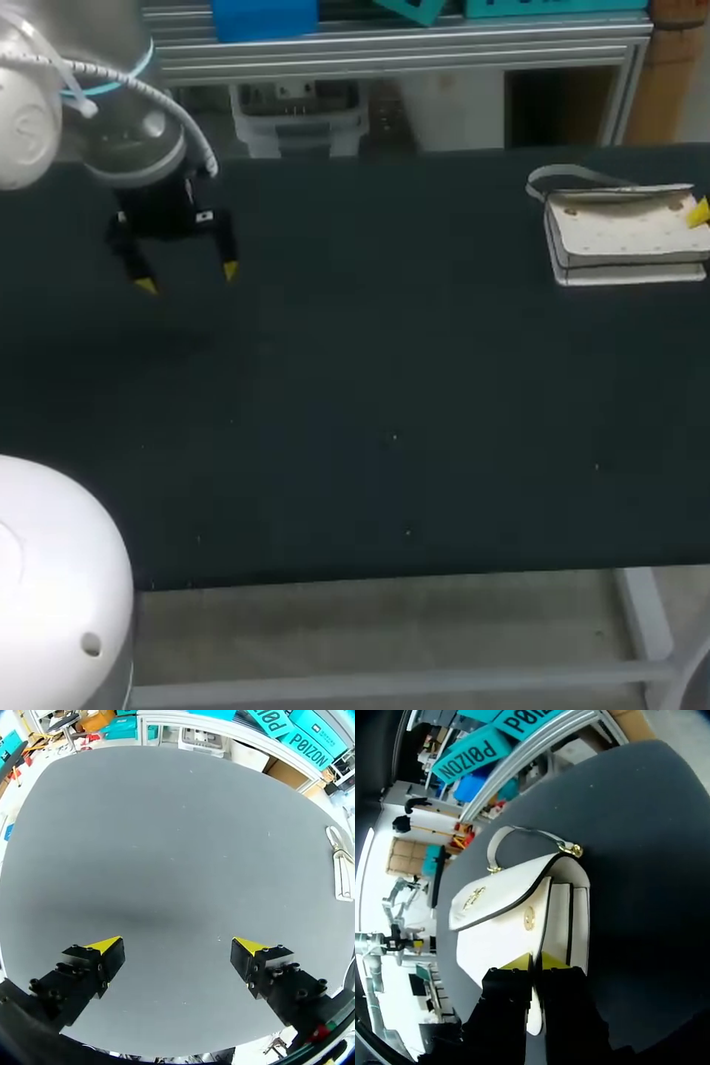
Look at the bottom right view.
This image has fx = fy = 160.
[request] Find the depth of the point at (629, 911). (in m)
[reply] 0.105 m
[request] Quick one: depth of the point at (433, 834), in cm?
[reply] 285.1 cm
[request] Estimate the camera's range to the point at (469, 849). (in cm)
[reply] 47.2 cm
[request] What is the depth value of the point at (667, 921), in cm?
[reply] 7.9 cm
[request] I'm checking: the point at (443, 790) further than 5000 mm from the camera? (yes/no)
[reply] No
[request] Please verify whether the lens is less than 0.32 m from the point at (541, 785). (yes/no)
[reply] Yes
